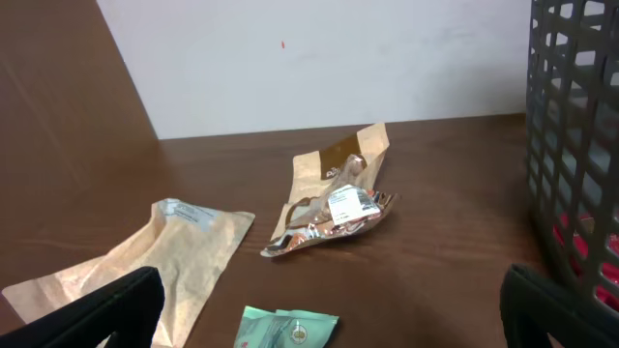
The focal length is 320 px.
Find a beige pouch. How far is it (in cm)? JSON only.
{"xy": [186, 243], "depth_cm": 34.8}
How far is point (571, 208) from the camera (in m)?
0.21
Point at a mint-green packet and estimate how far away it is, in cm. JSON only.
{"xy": [284, 329], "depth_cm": 23.2}
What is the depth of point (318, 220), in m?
0.34
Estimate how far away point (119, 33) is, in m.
0.62
